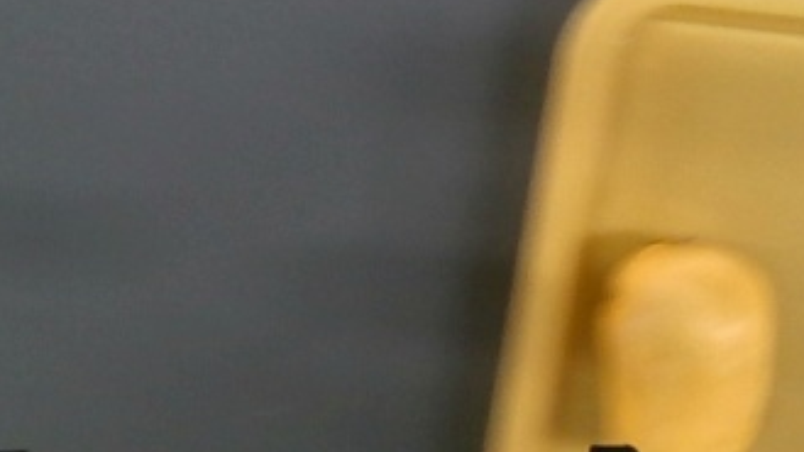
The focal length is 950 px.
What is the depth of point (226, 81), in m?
0.35
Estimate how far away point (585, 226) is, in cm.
35.6
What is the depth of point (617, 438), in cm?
34.3
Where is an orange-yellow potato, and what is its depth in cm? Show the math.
Position in the image: (685, 323)
Endpoints: (599, 364), (773, 364)
Size in pixels = 773 - 599 = 174 px
True size: about 6.1 cm
Depth = focal length * true size / size in pixels = 950 * 6.1 / 174 = 33.3 cm
